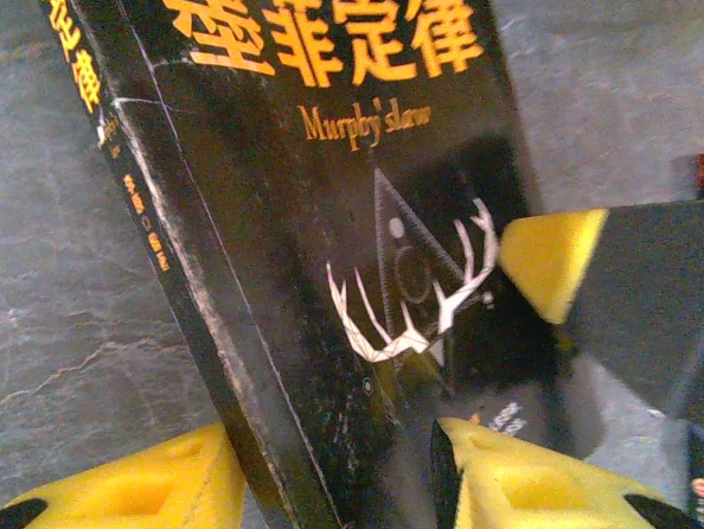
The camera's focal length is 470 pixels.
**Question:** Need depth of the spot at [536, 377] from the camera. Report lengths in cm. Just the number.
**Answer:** 15.9

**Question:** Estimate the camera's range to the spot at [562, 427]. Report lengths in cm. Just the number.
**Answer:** 16.6

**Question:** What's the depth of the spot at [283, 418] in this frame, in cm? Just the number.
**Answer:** 8.2

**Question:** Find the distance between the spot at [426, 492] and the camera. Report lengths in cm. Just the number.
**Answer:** 11.2

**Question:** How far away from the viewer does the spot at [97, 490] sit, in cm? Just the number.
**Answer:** 6.4

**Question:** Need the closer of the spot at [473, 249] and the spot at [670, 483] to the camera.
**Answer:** spot at [473, 249]

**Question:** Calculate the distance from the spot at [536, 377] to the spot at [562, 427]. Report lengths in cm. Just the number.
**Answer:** 2.4

